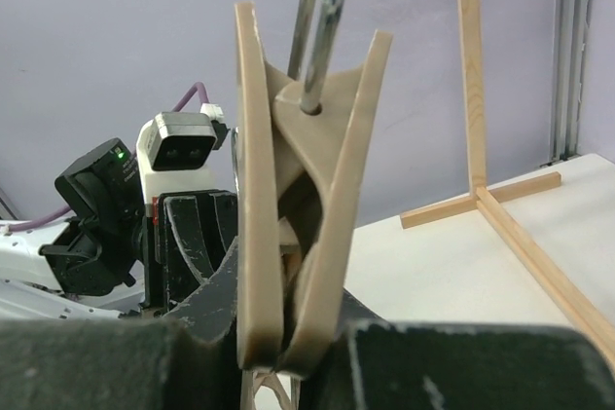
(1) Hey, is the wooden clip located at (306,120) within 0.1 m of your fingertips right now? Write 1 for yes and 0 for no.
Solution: 1
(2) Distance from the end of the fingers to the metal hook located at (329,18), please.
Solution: About 0.087 m.
